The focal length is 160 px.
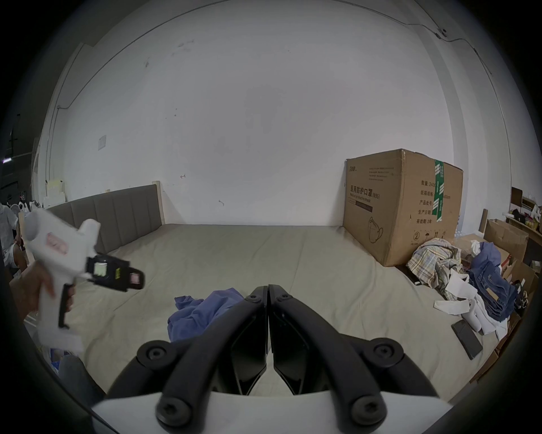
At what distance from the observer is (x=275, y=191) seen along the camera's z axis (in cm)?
112.1

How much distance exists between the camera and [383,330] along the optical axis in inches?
10.76

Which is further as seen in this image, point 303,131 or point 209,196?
point 209,196

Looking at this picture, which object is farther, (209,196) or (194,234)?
(209,196)

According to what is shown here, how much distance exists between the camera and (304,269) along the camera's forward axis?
592mm

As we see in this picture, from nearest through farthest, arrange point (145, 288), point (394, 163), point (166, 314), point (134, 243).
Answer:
point (166, 314) < point (145, 288) < point (394, 163) < point (134, 243)

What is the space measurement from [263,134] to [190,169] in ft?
2.034

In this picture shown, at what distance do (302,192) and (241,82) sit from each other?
0.974 m

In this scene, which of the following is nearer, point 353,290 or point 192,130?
point 353,290

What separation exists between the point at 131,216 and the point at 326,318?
4.090ft

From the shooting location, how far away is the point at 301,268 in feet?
1.969

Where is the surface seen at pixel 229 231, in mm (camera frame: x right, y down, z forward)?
(-269, 93, 1025)

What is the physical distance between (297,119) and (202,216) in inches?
40.08

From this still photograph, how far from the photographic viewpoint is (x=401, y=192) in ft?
1.580

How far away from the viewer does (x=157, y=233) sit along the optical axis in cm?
98.2

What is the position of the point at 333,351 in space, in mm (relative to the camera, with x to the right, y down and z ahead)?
(23, 50, 43)

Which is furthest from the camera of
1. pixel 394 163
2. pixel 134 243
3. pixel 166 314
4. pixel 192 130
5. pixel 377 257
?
pixel 192 130

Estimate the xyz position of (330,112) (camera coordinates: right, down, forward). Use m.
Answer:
(0.423, -0.743, 0.928)

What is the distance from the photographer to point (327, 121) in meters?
0.954

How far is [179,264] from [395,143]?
5.245 ft

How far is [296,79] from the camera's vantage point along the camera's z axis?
0.877 m

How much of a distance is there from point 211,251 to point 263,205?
0.539 metres

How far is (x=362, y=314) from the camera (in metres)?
0.344
